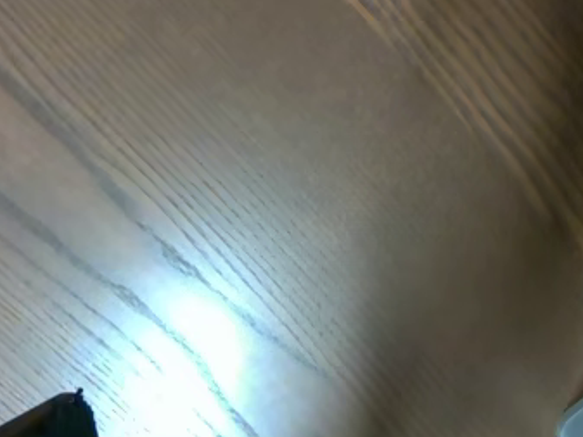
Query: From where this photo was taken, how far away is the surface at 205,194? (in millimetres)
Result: approximately 370 millimetres
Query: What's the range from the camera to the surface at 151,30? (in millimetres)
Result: approximately 357 millimetres
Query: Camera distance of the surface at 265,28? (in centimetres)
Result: approximately 35.3 centimetres
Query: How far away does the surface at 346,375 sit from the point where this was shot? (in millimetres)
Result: approximately 385 millimetres
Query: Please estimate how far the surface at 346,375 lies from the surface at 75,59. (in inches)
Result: approximately 10.6 inches
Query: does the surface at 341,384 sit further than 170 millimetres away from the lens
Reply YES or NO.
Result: YES
